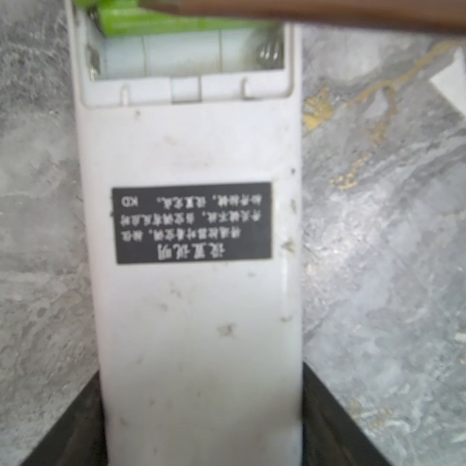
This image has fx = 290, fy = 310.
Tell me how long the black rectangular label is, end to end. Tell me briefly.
My estimate is 1.4 inches.
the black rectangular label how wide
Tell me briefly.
About 0.6 inches.
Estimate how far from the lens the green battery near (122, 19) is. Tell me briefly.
2.6 inches, roughly.
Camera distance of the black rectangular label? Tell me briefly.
Roughly 2.6 inches.
